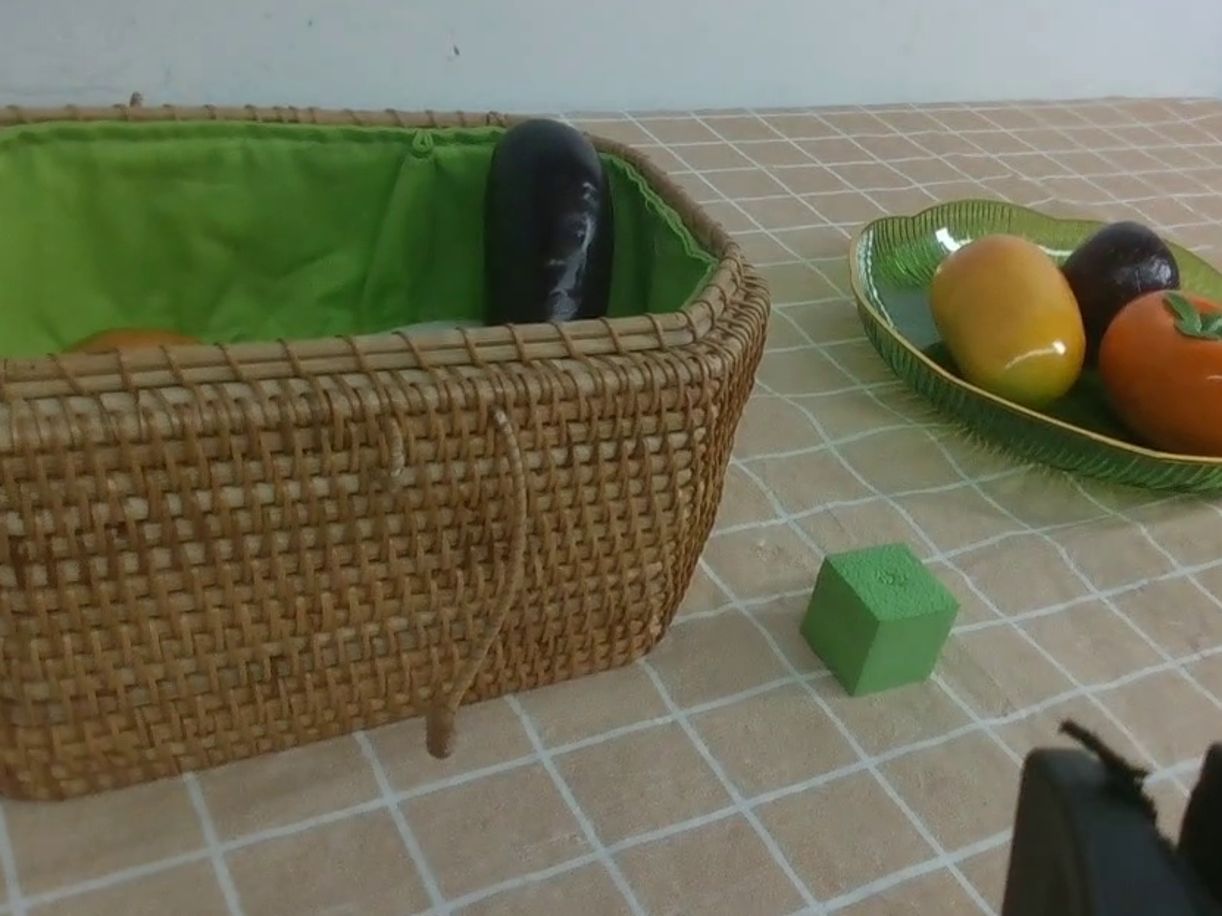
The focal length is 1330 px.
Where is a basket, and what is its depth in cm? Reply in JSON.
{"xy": [275, 519], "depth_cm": 33.1}
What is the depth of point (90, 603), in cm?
32.4
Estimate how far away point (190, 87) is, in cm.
73.0
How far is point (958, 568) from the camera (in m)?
0.524
